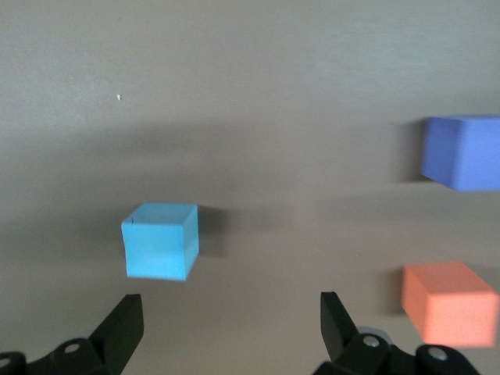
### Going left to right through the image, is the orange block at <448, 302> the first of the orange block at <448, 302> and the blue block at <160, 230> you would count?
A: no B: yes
A: no

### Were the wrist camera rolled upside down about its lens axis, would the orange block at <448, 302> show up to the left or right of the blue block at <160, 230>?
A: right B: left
B: left

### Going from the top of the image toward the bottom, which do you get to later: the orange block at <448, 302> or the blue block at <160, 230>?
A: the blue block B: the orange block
B: the orange block

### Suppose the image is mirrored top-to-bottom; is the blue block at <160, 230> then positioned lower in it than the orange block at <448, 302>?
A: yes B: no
A: yes

